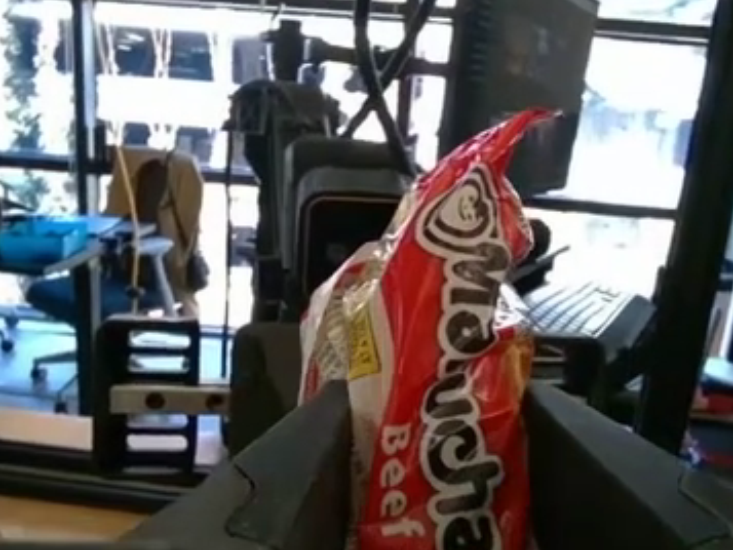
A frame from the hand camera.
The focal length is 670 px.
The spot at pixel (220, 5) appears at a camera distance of 3.19 meters.
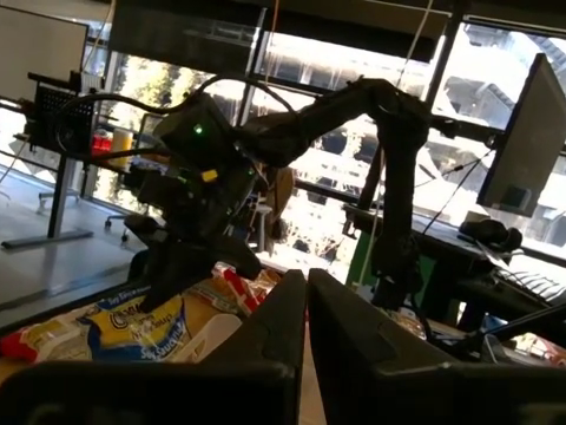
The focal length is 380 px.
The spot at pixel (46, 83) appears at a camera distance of 2.15 meters.
